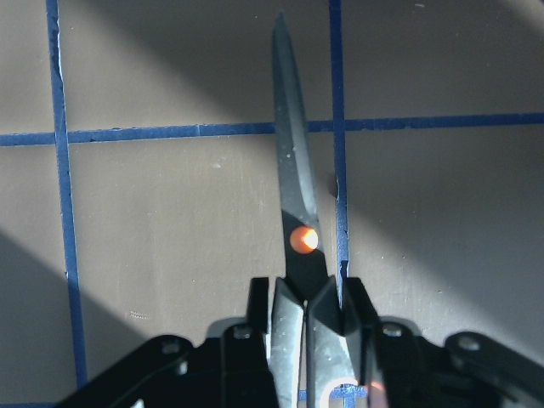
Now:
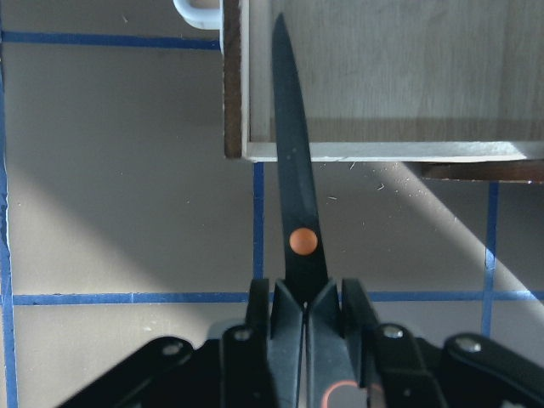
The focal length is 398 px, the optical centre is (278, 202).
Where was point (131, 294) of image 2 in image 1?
[197, 126]
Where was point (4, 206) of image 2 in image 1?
[55, 31]
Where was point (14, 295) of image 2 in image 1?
[68, 131]
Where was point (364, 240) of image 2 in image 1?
[455, 55]
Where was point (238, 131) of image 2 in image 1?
out of view
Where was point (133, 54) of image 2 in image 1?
out of view
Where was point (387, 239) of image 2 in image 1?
[482, 53]
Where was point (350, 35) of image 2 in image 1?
out of view
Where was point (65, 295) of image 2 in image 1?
[124, 129]
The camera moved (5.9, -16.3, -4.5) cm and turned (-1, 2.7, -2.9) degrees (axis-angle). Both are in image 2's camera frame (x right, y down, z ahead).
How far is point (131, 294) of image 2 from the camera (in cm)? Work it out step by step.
Match in image 1: (197, 126)
Lens distortion: small
Corrected for the turn = (197, 126) rotated by (1, -2.7, 2.9) degrees = (181, 113)
Shift in y = 113 - 294 = -181 px
Pixels from centre = 113 - 202 = -89 px
Depth = (focal length × move down - pixels from centre × move ahead) / shift = (398 × (-16.3) - (-89) × (-4.5)) / (-181) = (-6487.4 - 400.5) / (-181) = -6887.9 / (-181) = 38.1 cm
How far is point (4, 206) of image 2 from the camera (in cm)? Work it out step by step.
Match in image 1: (55, 31)
Lens distortion: small
Corrected for the turn = (55, 31) rotated by (1, -2.7, 2.9) degrees = (37, 6)
Shift in y = 6 - 206 = -200 px
Pixels from centre = 6 - 202 = -196 px
Depth = (focal length × move down - pixels from centre × move ahead) / shift = (398 × (-16.3) - (-196) × (-4.5)) / (-200) = (-6487.4 - 882) / (-200) = -7369.4 / (-200) = 36.8 cm
